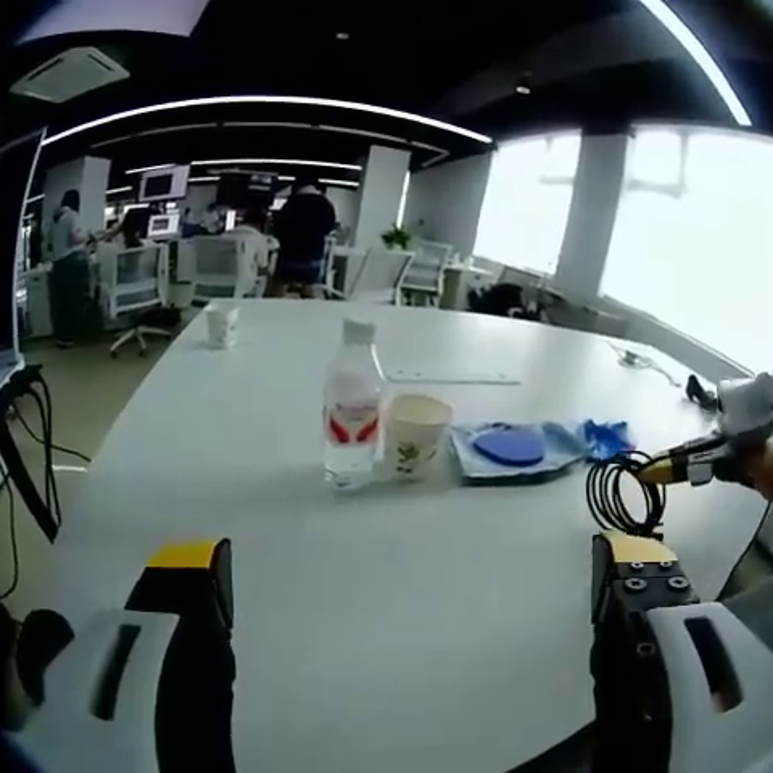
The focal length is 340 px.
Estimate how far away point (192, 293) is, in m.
2.196
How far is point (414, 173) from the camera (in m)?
5.568
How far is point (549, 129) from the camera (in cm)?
279.2
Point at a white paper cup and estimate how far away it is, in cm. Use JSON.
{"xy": [417, 417], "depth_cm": 35.6}
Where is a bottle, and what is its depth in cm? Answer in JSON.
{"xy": [353, 401], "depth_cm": 29.9}
